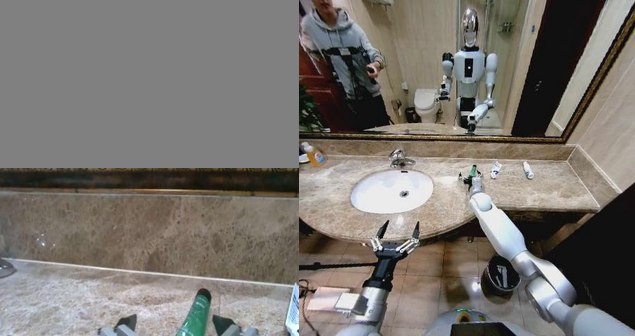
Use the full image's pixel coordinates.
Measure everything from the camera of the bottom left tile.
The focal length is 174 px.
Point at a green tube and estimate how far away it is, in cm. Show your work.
Pixel: (195, 315)
Opposite edges: (188, 313), (207, 322)
Size in the image = sqrt((207 - 188)^2 + (322 - 313)^2) = 21 px
True size: about 2.6 cm
Distance from the camera = focal length * true size / size in the image = 174 * 2.6 / 21 = 21.5 cm
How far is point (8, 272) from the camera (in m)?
0.363
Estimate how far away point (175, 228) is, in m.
0.344
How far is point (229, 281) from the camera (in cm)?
34.5
